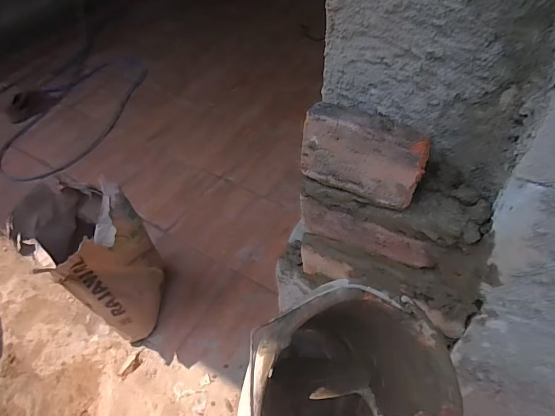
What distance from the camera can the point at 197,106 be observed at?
2.122 metres

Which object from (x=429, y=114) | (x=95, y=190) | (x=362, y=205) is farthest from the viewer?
(x=95, y=190)

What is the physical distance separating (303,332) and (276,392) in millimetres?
88

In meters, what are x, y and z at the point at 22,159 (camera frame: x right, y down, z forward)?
(-1.248, -0.238, 1.901)

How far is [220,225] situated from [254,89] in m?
0.886

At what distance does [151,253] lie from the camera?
1.300m

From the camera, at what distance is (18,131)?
197.6 cm

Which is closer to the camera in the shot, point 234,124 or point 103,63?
point 234,124

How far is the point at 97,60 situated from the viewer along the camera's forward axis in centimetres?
223.9

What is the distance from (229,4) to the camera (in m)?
2.247

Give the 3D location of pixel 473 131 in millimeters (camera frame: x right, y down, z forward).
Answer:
(206, -81, 420)

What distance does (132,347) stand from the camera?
138.0 cm

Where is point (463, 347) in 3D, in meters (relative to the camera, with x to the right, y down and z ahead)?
(0.279, 0.209, 0.598)

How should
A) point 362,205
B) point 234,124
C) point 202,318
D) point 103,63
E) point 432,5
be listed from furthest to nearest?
point 103,63 → point 234,124 → point 202,318 → point 362,205 → point 432,5

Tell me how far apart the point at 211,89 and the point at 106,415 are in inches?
64.02

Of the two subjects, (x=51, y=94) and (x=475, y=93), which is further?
(x=51, y=94)

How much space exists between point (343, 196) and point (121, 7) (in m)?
2.292

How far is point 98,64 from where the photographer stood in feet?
7.311

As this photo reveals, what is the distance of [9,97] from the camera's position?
2.042m

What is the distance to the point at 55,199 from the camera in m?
1.116

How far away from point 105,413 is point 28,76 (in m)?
1.785

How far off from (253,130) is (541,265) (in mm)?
1690

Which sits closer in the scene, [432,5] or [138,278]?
[432,5]
